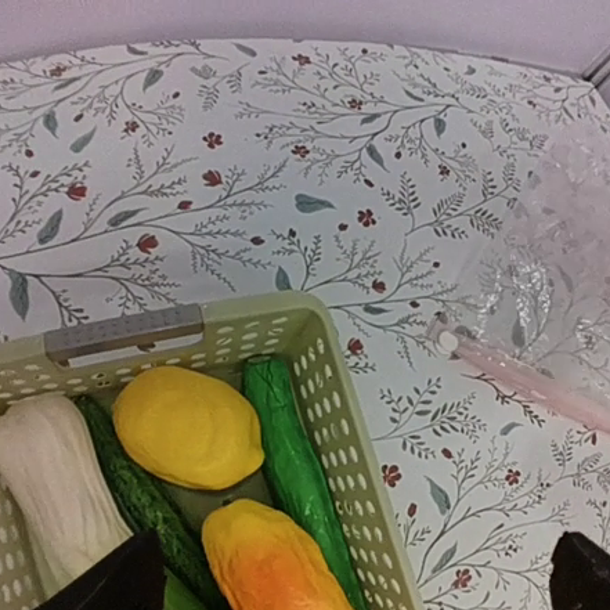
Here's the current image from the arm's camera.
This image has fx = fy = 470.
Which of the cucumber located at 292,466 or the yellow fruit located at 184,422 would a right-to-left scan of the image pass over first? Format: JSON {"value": "the cucumber"}
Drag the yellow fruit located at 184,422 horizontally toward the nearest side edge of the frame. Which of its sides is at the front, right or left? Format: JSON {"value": "left"}
